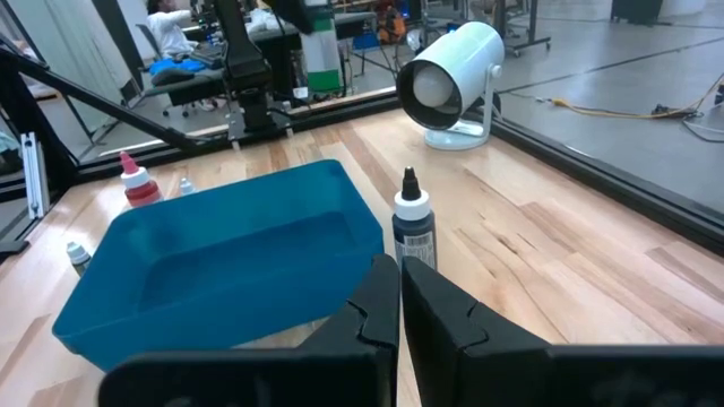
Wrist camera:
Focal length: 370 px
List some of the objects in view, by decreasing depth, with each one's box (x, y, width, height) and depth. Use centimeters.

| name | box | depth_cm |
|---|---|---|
| white desk lamp | [397, 21, 108, 129] | 52.5 |
| small white-capped bottle | [180, 177, 16, 19] | 50.4 |
| red glue bottle | [120, 151, 43, 57] | 42.3 |
| small white-capped bottle | [67, 242, 25, 34] | 40.6 |
| blue plastic bin | [53, 161, 330, 210] | 40.6 |
| black glue bottle | [393, 167, 45, 103] | 28.5 |

